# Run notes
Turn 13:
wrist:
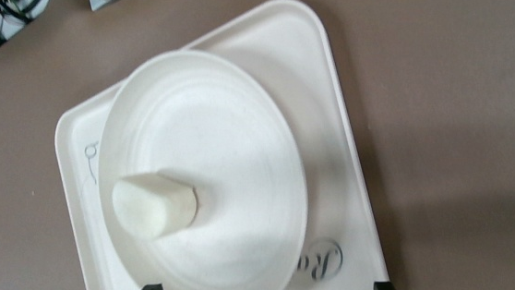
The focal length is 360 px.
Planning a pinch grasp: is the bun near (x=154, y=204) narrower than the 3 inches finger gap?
yes

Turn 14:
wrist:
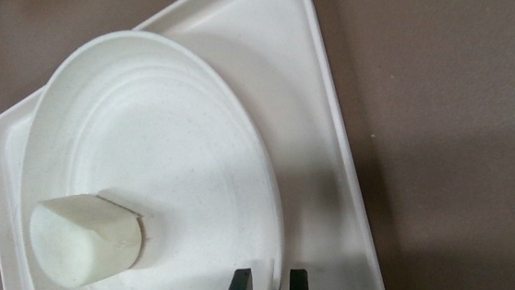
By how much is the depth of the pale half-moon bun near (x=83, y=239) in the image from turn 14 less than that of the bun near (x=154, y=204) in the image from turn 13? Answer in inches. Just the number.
2.7

